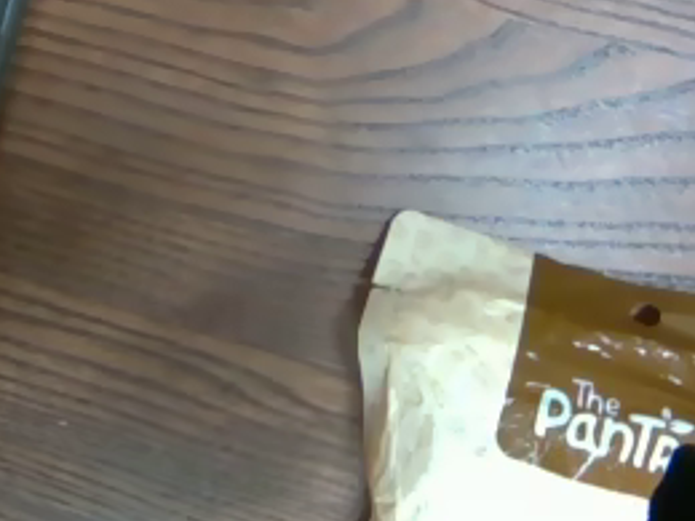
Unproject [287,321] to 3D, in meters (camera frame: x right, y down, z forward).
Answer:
(-0.020, 0.020, 0.284)

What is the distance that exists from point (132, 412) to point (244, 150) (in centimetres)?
9.4

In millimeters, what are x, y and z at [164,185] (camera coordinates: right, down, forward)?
(-60, -24, 279)

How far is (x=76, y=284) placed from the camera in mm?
281

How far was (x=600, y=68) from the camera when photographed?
27.9 centimetres

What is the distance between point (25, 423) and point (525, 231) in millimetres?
175

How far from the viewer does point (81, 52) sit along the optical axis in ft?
0.898

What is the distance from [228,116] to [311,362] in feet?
0.274

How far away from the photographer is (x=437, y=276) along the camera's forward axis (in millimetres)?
279

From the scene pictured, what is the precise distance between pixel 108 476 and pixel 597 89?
0.654 feet

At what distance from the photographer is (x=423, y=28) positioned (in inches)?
10.87

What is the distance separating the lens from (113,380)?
11.19 inches

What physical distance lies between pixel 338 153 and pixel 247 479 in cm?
11.0

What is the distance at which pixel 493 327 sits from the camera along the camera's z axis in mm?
261

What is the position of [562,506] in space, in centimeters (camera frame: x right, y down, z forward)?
(5.6, 6.6, 25.5)

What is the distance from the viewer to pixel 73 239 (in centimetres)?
28.0

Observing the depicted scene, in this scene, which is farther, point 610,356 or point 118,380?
point 118,380

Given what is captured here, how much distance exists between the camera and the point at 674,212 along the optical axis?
0.929 feet
